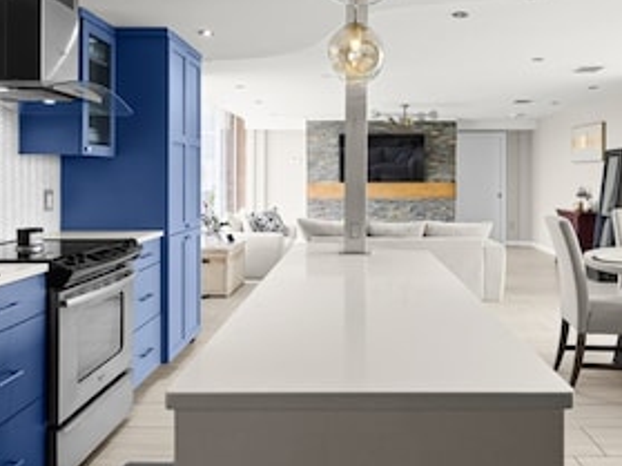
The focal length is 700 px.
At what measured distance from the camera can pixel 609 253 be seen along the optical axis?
173 inches

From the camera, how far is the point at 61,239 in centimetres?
402

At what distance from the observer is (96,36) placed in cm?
418

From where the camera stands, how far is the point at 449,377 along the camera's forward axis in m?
1.19

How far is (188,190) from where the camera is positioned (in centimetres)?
500

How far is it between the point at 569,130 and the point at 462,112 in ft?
5.61

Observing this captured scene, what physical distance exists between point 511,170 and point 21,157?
10.6 m

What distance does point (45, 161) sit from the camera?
4374 mm

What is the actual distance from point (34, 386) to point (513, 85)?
266 inches

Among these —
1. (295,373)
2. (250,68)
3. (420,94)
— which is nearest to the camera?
(295,373)

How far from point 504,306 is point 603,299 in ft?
8.67

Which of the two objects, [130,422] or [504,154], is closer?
[130,422]

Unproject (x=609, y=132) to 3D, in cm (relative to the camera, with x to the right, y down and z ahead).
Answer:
(404, -136, 916)

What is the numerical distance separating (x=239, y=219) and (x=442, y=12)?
4.98 metres

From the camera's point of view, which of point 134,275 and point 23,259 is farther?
point 134,275

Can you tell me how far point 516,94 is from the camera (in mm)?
8923

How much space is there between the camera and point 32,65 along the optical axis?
3.17 m

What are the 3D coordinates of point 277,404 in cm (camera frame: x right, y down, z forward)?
(-5, 27, 113)

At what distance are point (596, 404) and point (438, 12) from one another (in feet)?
8.93

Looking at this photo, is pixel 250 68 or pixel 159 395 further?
pixel 250 68

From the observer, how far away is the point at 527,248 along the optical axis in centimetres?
1236

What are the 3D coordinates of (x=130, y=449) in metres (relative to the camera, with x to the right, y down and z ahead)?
(-0.83, 1.00, 3.42)

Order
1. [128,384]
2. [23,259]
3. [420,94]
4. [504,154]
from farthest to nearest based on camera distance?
[504,154]
[420,94]
[128,384]
[23,259]
